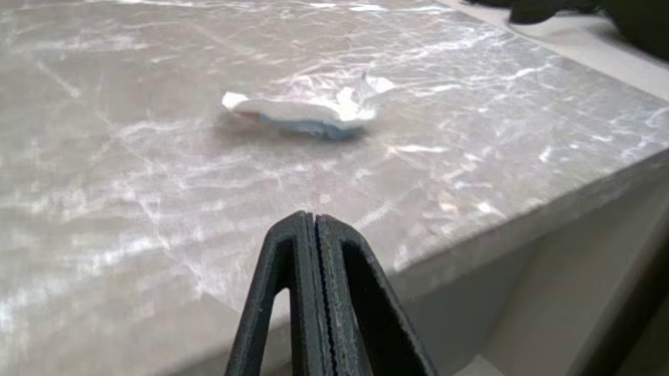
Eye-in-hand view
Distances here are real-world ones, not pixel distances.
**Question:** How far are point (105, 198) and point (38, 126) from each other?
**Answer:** That's roughly 0.103 metres.

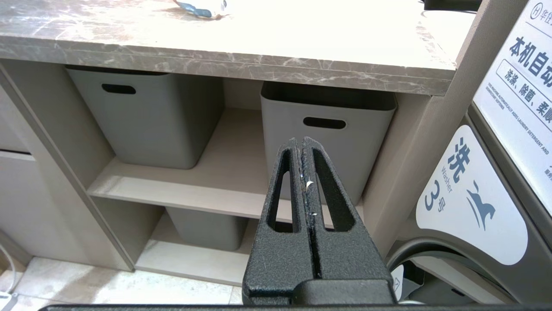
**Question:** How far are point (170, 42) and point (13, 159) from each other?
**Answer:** That's roughly 0.562 metres.

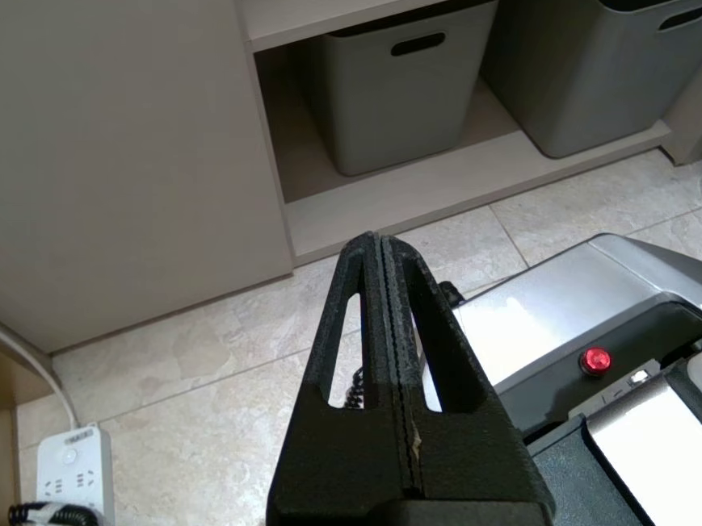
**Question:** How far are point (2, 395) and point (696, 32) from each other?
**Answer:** That's roughly 1.109 metres.

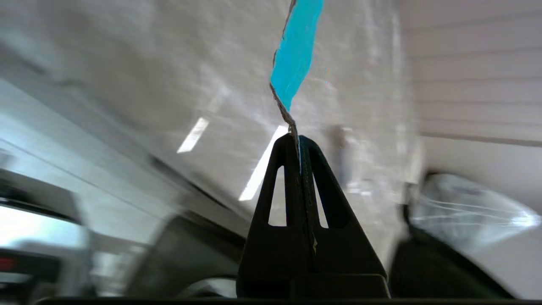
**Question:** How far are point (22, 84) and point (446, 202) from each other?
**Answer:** That's roughly 1.002 metres.

